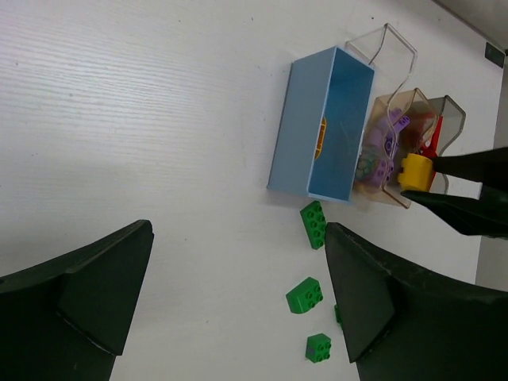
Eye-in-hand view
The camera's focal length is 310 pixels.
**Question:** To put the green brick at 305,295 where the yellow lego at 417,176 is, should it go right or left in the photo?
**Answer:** Right.

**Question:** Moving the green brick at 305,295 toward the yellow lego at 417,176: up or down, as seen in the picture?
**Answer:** Up.

